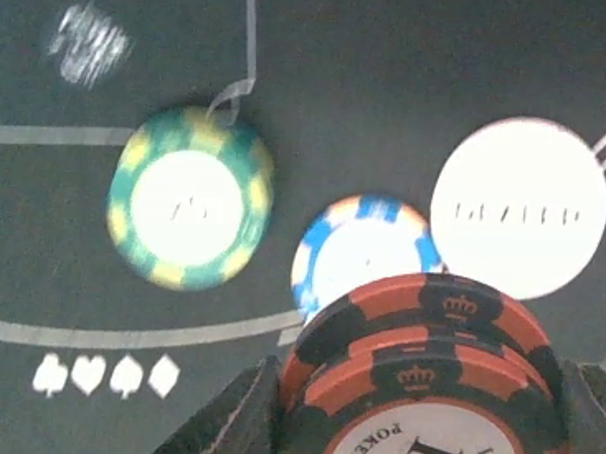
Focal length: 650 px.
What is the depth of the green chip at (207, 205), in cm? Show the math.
Physical span ≈ 4.0 cm
Opposite edges: (114, 175), (266, 225)
Span in pixels = √((266 − 114)² + (225 − 175)²) = 160 px
Depth = focal length × physical span ÷ span in pixels = 650 × 4.0 ÷ 160 = 16.2 cm
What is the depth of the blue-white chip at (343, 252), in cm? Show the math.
Physical span ≈ 3.8 cm
Opposite edges: (293, 272), (425, 221)
Span in pixels = √((425 − 293)² + (272 − 221)²) = 142 px
Depth = focal length × physical span ÷ span in pixels = 650 × 3.8 ÷ 142 = 17.4 cm
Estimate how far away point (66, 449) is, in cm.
18.7
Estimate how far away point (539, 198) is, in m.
0.174
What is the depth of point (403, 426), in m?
0.080
